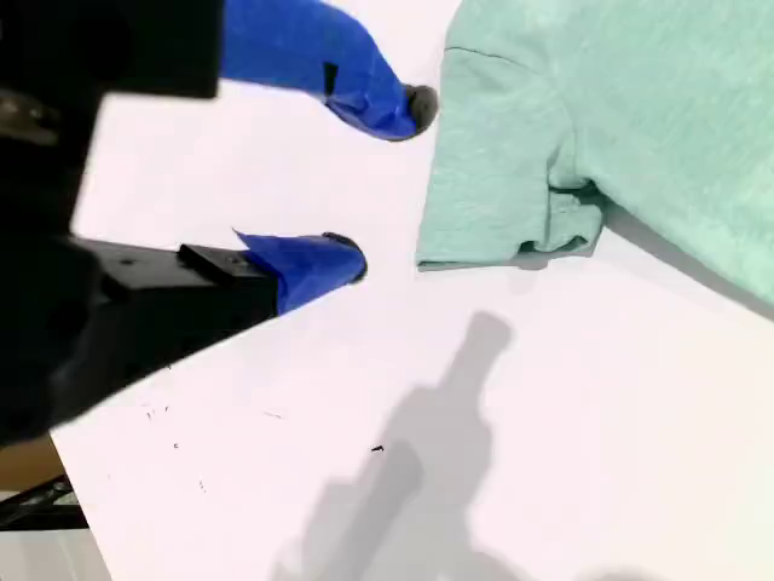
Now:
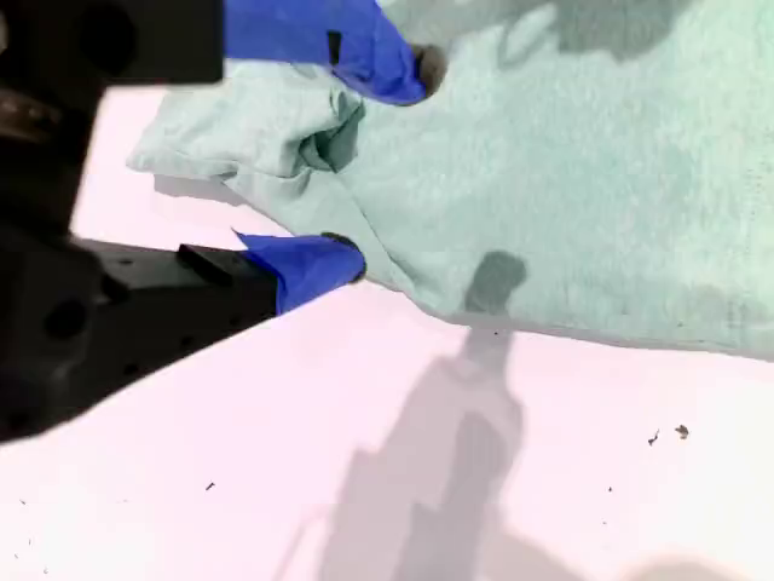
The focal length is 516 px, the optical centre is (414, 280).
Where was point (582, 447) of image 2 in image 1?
out of view
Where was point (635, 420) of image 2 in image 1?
out of view
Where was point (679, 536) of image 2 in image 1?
out of view
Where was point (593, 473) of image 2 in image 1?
out of view
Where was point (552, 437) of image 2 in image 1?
out of view
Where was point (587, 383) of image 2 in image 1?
out of view
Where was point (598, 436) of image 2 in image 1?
out of view
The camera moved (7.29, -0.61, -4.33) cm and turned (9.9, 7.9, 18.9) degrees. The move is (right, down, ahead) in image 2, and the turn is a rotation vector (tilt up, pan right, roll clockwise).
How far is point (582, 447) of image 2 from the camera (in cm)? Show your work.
Match in image 1: out of view, so can't triangulate
Depth ≈ 14.6 cm
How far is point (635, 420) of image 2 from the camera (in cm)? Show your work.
Match in image 1: out of view, so can't triangulate
Depth ≈ 13.9 cm
